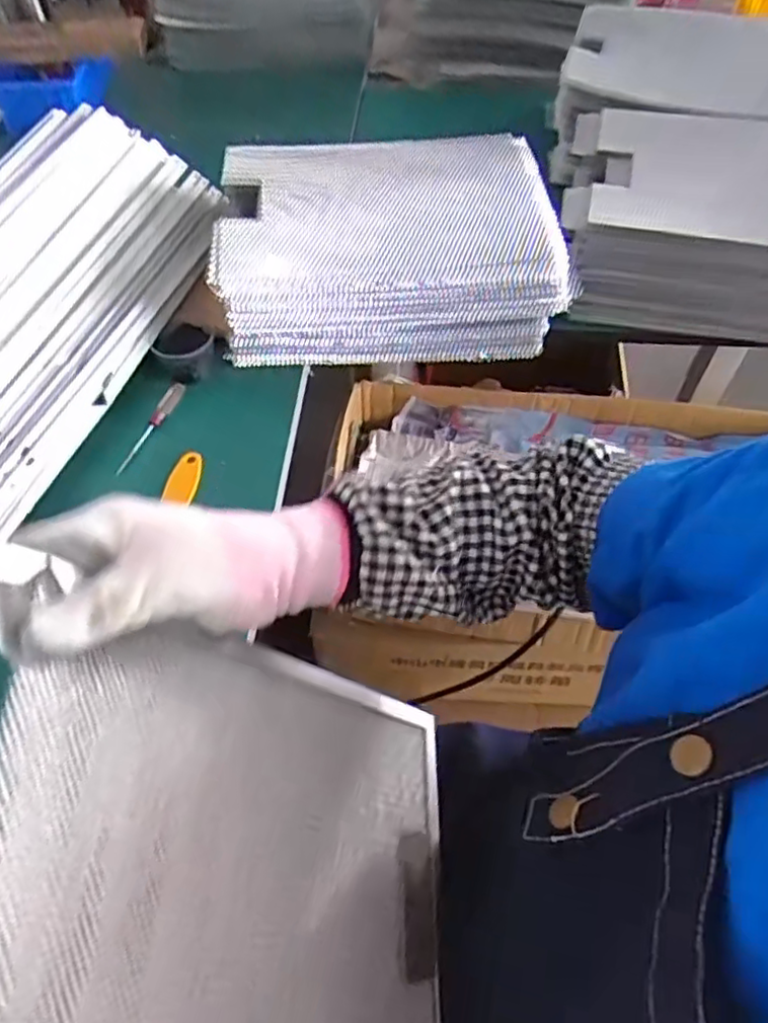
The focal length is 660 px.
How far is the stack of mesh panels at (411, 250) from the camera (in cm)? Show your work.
Edges: (209, 263), (568, 247)
Real size ≈ 41.3 cm
Size in pixels = √((568 - 209)² + (263 - 247)²) = 359 px
Distance = focal length × real size / size in pixels = 660 × 41.3 / 359 = 75.9 cm
